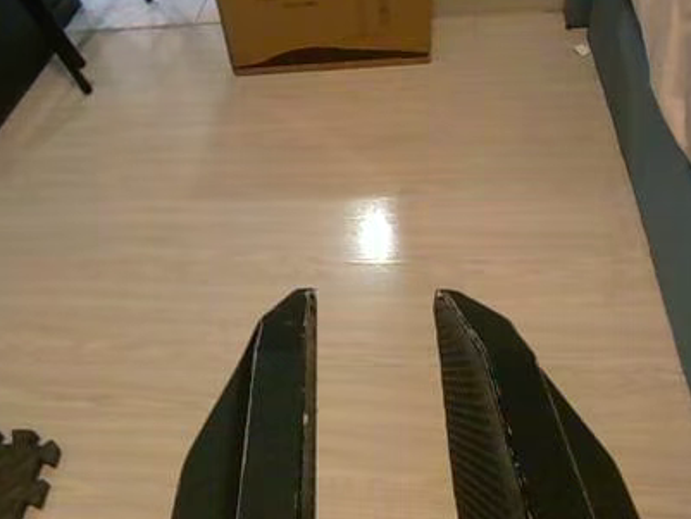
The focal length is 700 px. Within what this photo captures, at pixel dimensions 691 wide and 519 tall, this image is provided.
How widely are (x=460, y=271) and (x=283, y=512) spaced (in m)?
1.016

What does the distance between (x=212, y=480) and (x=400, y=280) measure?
1004mm

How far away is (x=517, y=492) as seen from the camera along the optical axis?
0.074 meters

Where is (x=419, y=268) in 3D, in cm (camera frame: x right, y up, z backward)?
(11.3, -1.2, -108.5)

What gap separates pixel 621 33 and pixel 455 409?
1.224m

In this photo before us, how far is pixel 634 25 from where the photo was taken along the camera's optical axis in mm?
1079

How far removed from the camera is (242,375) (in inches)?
3.47

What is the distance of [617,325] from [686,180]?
21.7cm

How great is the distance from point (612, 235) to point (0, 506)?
93.7 cm

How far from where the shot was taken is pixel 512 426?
79 mm

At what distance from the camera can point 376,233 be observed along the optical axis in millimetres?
1145

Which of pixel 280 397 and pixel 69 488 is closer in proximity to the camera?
pixel 280 397

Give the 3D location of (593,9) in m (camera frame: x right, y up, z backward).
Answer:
(0.489, 0.493, -1.375)

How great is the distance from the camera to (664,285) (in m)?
0.987

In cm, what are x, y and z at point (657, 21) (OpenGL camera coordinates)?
(41.7, 31.8, -93.6)

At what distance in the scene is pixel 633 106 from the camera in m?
1.112

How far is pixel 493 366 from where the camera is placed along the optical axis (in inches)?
3.43

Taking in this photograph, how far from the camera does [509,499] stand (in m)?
0.076

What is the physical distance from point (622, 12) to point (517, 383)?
121.9cm
